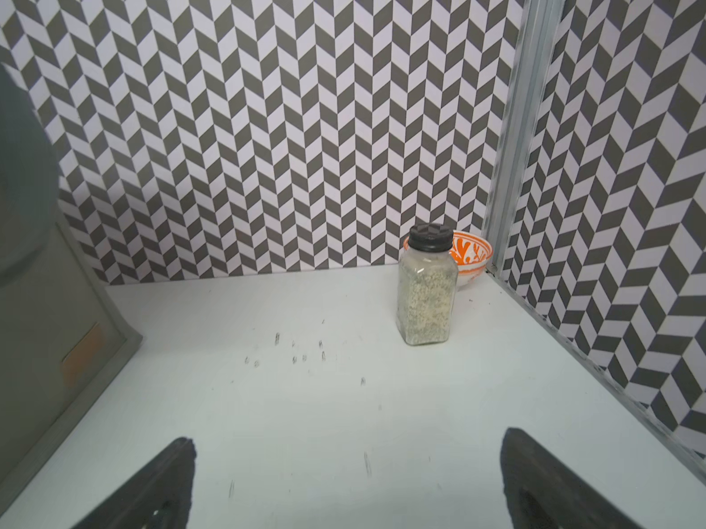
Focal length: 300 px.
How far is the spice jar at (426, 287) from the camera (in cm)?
30.7
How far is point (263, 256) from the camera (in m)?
0.525
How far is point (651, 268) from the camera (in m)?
0.286
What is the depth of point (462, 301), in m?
0.427
